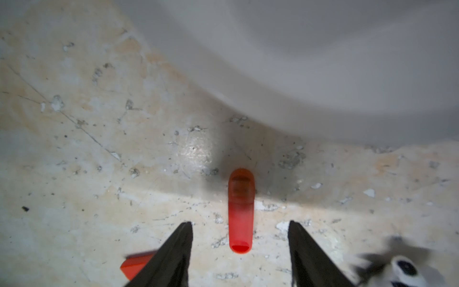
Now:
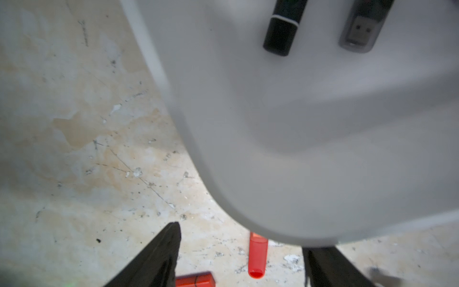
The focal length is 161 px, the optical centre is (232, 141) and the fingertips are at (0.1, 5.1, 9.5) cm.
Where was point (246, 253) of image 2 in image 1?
[225, 221]
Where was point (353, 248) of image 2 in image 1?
[370, 211]
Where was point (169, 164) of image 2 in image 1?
[101, 87]
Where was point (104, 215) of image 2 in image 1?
[24, 172]
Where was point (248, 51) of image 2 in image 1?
out of view
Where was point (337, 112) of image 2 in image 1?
out of view
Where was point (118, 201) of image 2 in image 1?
[38, 150]
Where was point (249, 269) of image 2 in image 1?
[231, 242]
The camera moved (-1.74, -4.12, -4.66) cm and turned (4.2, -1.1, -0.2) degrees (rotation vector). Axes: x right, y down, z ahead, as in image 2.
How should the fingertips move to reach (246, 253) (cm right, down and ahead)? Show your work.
Same point in image 1: (225, 221)
Lens distortion: small
Without the rotation = (225, 221) rotated by (-4.2, 1.1, 0.2) degrees = (228, 236)
Shift in x = 228 - 246 = -18 px
Pixels from centre = 228 - 232 = -4 px
Depth = (focal length × move right - pixels from centre × move ahead) / shift = (161 × (-1.74) - (-4) × (-4.66)) / (-18) = (-280.14 - 18.64) / (-18) = -298.78 / (-18) = 16.6 cm
Right of the camera ≈ 1.4 cm
Down from the camera ≈ 10.8 cm
From the fingertips = (right, down, depth) - fingertips = (1.4, 10.8, 16.6) - (0.1, 5.1, 9.5) = (1.3, 5.7, 7.1) cm
Is that point where the fingertips would close? no
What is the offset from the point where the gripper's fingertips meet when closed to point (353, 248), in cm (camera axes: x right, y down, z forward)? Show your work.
Same point in image 1: (370, 211)
Lens distortion: small
Without the rotation = (370, 211) rotated by (-4.2, 1.1, 0.2) degrees = (380, 227)
Shift in x = 380 - 353 = 27 px
Pixels from centre = 380 - 232 = 148 px
Depth = (focal length × move right - pixels from centre × move ahead) / shift = (161 × (-1.74) - 148 × (-4.66)) / 27 = (-280.14 - (-689.68)) / 27 = 409.54 / 27 = 15.2 cm
Right of the camera ≈ 11.4 cm
Down from the camera ≈ 9.5 cm
From the fingertips = (right, down, depth) - fingertips = (11.4, 9.5, 15.2) - (0.1, 5.1, 9.5) = (11.3, 4.4, 5.7) cm
Is that point where the fingertips would close? no
